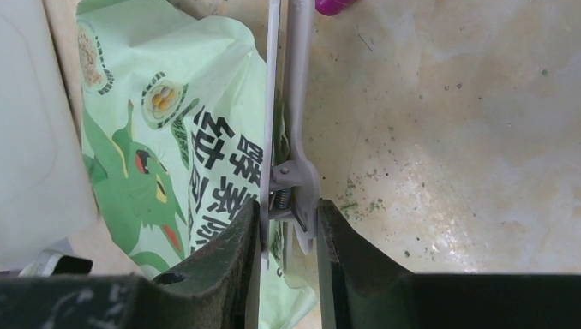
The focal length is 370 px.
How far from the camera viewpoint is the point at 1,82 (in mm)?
422

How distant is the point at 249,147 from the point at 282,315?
0.329 ft

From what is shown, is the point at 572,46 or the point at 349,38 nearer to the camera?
the point at 572,46

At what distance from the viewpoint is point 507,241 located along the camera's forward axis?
159mm

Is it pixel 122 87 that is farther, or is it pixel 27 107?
pixel 27 107

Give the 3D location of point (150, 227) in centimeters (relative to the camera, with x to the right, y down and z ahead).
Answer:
(-11.2, 5.0, 30.2)

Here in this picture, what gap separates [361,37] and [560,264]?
0.435ft

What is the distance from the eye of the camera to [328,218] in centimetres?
12.0

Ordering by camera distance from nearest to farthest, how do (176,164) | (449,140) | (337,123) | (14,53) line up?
(449,140) → (337,123) → (176,164) → (14,53)

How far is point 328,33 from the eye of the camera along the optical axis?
193mm

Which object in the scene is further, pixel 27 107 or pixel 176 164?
pixel 27 107

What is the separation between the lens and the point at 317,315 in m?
0.264

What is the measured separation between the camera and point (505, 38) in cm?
13.8

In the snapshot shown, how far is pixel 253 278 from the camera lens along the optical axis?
0.342ft

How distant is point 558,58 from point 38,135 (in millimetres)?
520

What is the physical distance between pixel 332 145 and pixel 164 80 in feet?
0.353

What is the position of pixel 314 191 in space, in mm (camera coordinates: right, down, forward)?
(10, 11, 146)

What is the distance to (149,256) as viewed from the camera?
0.317 meters

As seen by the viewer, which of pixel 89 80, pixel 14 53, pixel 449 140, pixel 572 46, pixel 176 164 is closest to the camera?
pixel 572 46

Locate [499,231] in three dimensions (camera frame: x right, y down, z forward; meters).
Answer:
(0.093, 0.030, 0.160)

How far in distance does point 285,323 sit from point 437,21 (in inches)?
7.04

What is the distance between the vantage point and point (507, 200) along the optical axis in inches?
6.07

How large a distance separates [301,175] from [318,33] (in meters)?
0.090
